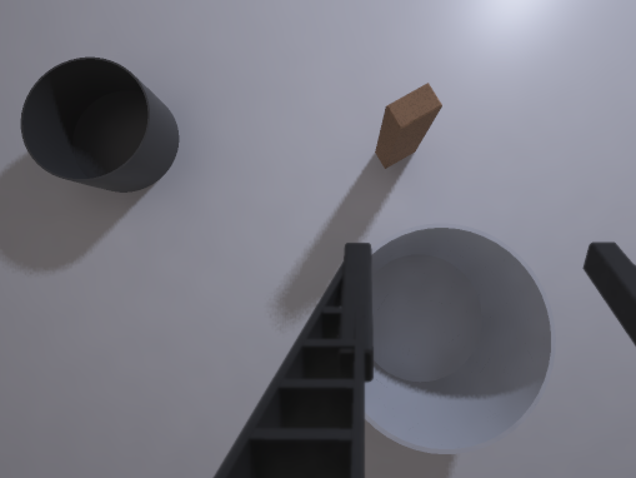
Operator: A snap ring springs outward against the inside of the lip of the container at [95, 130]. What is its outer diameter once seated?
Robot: Roughly 7.5 centimetres
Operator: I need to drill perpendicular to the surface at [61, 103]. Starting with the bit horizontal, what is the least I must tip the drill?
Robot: Roughly 2 degrees
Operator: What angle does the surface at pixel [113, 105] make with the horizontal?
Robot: Roughly 0 degrees
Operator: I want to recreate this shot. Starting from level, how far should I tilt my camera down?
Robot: Roughly 85 degrees
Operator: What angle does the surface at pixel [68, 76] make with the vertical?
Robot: Roughly 1 degree
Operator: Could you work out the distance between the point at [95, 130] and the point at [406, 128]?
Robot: Roughly 22.9 centimetres
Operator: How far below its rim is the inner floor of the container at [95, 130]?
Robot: Roughly 4.9 centimetres
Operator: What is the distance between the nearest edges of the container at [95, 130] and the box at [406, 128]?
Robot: Roughly 13.9 centimetres
